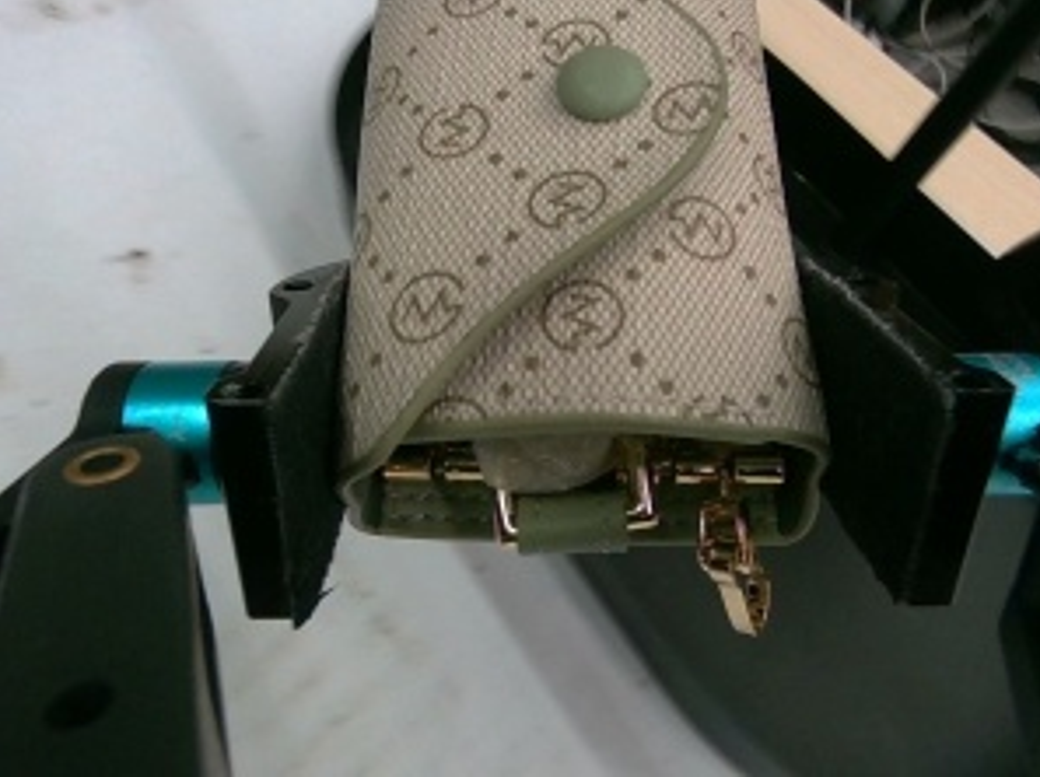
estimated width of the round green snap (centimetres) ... 1.0
